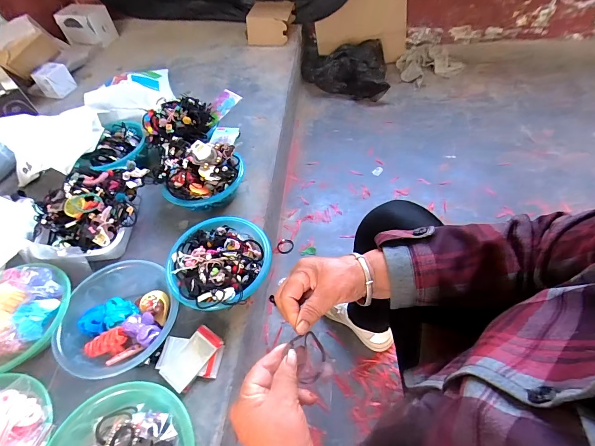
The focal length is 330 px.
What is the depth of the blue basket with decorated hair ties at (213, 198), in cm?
89.3
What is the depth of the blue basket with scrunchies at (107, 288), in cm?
68.6
